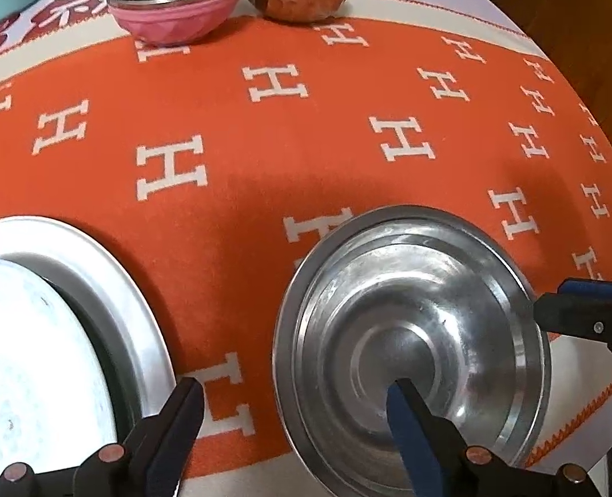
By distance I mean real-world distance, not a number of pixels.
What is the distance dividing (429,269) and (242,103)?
0.573ft

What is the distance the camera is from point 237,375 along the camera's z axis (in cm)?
16.7

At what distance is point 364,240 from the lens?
0.526 ft

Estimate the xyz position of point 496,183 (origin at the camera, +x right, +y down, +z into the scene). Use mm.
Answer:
(160, -59, 264)

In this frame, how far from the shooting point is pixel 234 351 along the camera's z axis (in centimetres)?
17.2

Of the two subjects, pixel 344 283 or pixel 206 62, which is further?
pixel 206 62

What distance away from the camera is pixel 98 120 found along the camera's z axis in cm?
21.6

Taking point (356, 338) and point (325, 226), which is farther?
point (325, 226)

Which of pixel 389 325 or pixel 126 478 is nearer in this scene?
pixel 126 478

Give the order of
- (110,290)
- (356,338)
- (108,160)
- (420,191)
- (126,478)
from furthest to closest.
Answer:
(420,191), (108,160), (356,338), (110,290), (126,478)

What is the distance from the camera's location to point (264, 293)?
7.41 inches

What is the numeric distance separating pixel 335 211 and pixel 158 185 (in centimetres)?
11.1

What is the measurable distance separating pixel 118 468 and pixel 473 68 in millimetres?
453

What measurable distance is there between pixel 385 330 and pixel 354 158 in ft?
0.400

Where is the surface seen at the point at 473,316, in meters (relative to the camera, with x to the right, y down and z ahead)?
(0.093, 0.035, 0.178)

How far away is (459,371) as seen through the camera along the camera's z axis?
0.578 feet

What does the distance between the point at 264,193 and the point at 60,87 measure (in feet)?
0.706

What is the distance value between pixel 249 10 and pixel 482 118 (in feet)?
0.843

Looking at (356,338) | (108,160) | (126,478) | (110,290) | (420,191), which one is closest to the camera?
(126,478)

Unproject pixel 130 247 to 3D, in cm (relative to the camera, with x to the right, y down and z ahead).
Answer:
(-10.0, -0.3, 18.4)

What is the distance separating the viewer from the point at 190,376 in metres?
0.163

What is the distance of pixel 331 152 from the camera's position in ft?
0.780

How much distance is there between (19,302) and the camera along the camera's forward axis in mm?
133
